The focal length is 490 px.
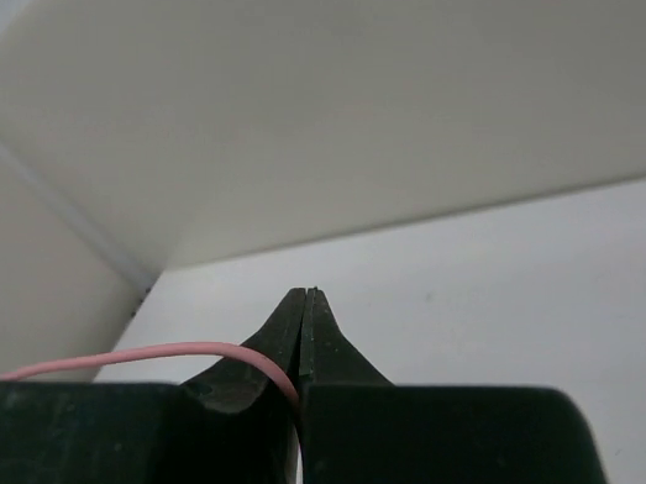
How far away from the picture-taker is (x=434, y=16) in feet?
1.644

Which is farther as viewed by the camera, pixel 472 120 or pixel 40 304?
pixel 40 304

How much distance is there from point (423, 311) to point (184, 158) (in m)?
0.425

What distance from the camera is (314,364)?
0.288ft

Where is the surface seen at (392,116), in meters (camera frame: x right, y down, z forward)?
(0.086, -0.155, 0.601)

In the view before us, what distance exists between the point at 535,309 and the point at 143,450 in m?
0.531

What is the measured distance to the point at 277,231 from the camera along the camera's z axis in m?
0.811

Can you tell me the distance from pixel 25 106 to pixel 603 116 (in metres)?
0.808

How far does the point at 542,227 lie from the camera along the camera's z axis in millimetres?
580

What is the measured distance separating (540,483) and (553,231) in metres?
0.596

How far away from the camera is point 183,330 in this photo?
786 millimetres

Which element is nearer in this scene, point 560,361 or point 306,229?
point 560,361

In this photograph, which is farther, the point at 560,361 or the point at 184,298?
the point at 184,298

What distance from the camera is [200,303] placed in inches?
32.17

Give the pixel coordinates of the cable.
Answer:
(140,353)

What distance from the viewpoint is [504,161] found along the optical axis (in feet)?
1.989

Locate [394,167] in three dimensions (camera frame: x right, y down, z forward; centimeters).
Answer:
(9.7, -10.1, 65.5)

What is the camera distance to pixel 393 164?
0.652 meters
